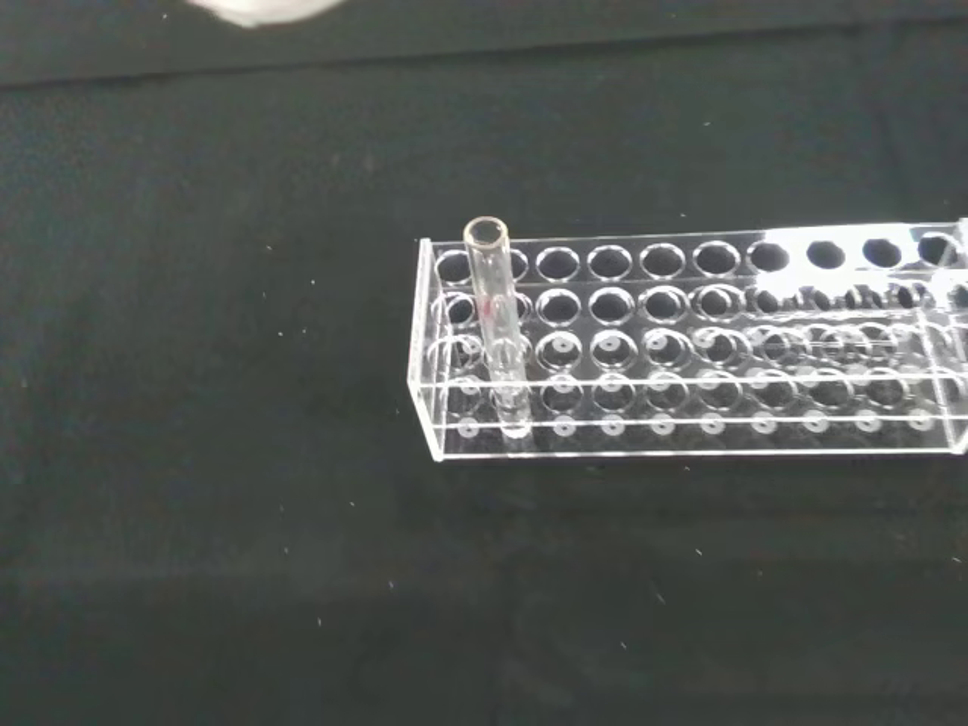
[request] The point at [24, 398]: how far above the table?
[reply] approximately 0.0 cm
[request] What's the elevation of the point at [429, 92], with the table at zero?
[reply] approximately 0.0 cm
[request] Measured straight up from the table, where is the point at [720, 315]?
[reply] approximately 4.6 cm
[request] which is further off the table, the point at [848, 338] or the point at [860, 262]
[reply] the point at [860, 262]
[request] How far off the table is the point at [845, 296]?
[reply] approximately 4.5 cm
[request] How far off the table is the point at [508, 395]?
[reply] approximately 4.5 cm
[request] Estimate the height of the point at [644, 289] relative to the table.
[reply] approximately 6.1 cm
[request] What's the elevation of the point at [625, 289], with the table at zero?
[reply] approximately 6.1 cm
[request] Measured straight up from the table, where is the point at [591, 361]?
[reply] approximately 4.4 cm
